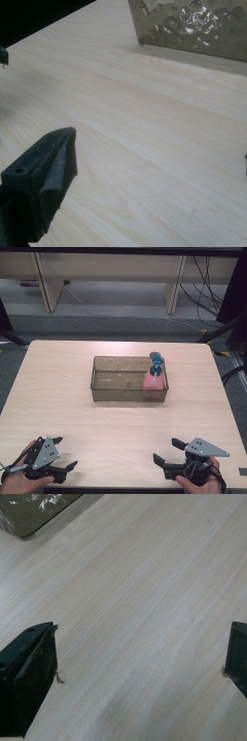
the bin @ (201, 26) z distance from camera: 26.5 cm
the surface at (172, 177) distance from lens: 18.3 cm
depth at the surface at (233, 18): 23.2 cm
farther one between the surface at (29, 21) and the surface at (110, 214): the surface at (29, 21)
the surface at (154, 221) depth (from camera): 16.2 cm
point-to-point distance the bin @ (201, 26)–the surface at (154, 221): 22.8 cm
